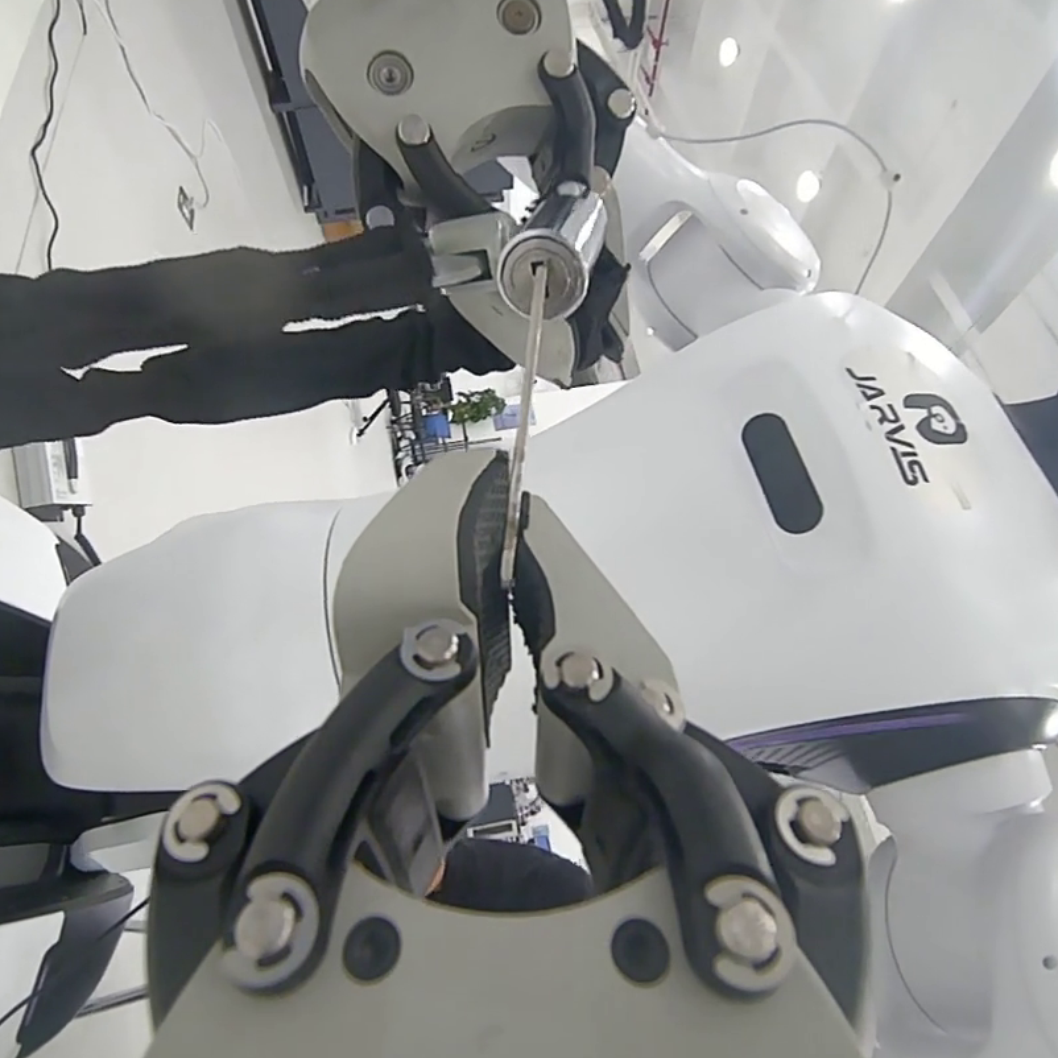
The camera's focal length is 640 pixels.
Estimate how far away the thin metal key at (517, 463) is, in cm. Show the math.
True size: about 6.5 cm
Opposite edges: (504, 587), (540, 266)
Size in pixels = sqrt((540 - 504)^2 + (587 - 266)^2) = 323 px
Depth = focal length * true size / size in pixels = 640 * 6.5 / 323 = 12.9 cm
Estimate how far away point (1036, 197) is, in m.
3.484
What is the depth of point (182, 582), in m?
0.387
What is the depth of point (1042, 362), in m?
3.277
